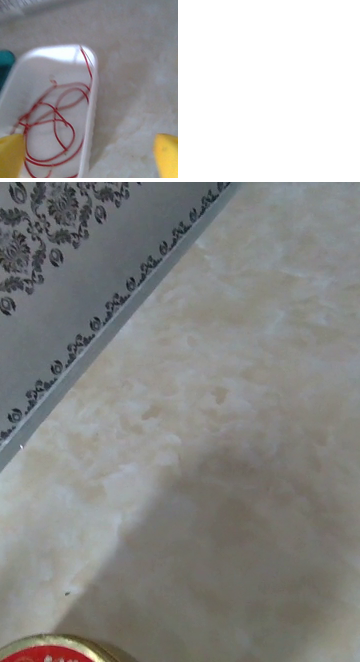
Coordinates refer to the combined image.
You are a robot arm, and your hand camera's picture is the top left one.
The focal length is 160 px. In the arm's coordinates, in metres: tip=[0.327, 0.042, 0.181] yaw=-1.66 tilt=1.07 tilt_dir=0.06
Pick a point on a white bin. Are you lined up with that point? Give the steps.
White bin: at (90, 104)
Where the gripper would land if it went straight down: (120, 170)
Error right in the image ~ -0.033 m
Error up in the image ~ 0.092 m
Image right, in the arm's axes = (cos(yaw), sin(yaw)) = (cos(-1.66), sin(-1.66)) = (-0.089, -0.996)
Image up, in the arm's axes = (-sin(yaw), cos(yaw)) = (0.996, -0.089)
Move = error right * image right + error up * image up = -0.033 * (-0.089, -0.996) + 0.092 * (0.996, -0.089) = (0.095, 0.025) m
New position = tip + move = (0.327, 0.042) + (0.095, 0.025) = (0.422, 0.067) m
Length of the move = sqrt(0.095**2 + 0.025**2) = 0.098 m
Lined up (within 0.02 m)? 0.098 >= 0.02, so no
